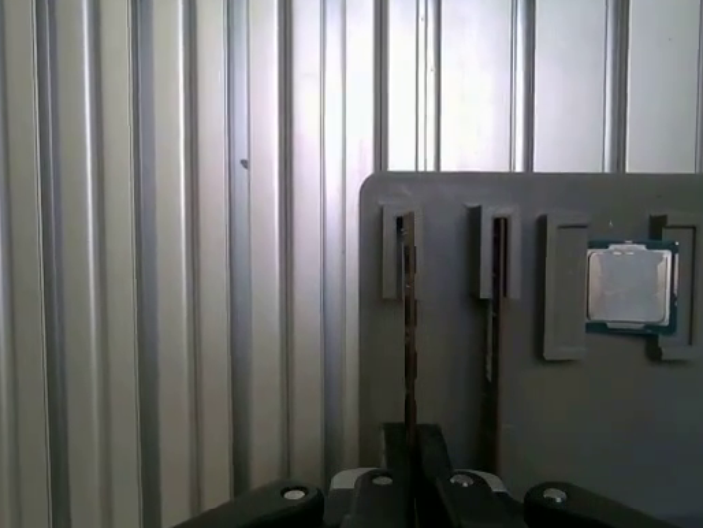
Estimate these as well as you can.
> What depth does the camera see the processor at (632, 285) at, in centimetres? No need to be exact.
About 21 centimetres.
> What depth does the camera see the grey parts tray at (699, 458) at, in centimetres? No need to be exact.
About 22 centimetres.
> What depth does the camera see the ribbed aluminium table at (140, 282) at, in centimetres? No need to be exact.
About 23 centimetres.
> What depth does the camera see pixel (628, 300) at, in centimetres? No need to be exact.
About 21 centimetres.
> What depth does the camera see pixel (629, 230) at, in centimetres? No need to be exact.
About 21 centimetres.
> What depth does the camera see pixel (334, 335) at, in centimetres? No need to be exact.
About 23 centimetres.
